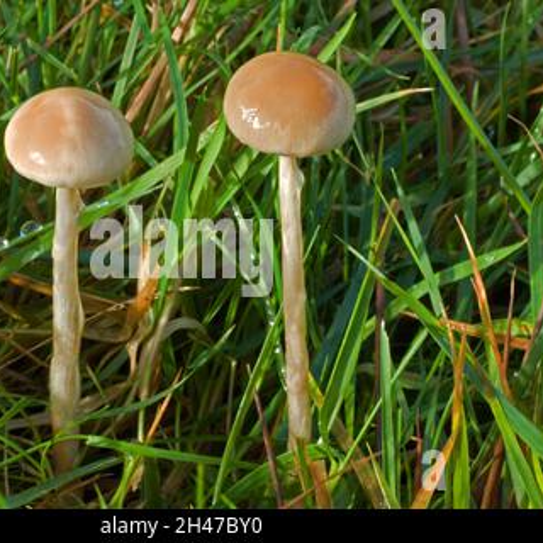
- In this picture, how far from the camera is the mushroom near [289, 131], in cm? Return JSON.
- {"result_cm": 30.1}
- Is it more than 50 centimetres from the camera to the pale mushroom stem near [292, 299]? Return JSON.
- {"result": false}
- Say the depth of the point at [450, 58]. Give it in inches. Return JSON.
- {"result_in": 16.4}
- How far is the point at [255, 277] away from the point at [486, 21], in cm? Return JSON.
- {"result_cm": 12.0}
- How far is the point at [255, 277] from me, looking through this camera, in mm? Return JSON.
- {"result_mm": 354}
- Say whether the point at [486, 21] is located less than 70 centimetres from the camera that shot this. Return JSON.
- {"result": true}
